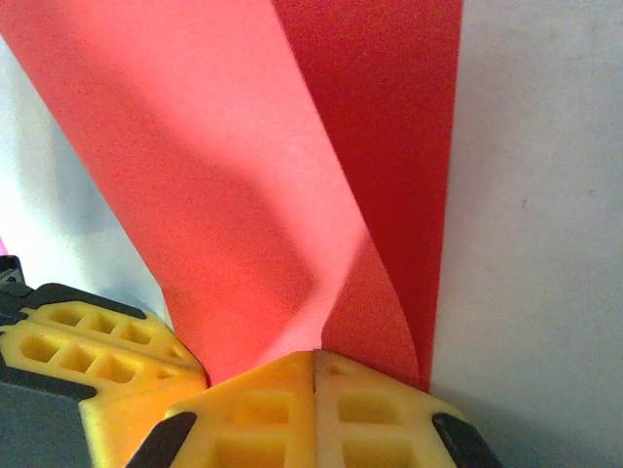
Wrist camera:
what's the real distance pixel (121, 227) to pixel (239, 409)
Give it in centimeters. Tell me briefly.

approx 12.0 cm

Pixel (266, 37) and pixel (228, 360): which is further from the camera? Tell me briefly.

Pixel (228, 360) is more distant.

whether pixel (239, 409) is farther from the viewer than pixel (139, 170)
Yes or no?

no

Which one is deeper in the image, pixel (340, 62) or pixel (121, 227)? Tell me briefly.

Pixel (121, 227), it's more distant.

What distance separates pixel (312, 271) from the camera? Give it in centimeters. Tell me briefly.

Somewhere near 8.5 cm.

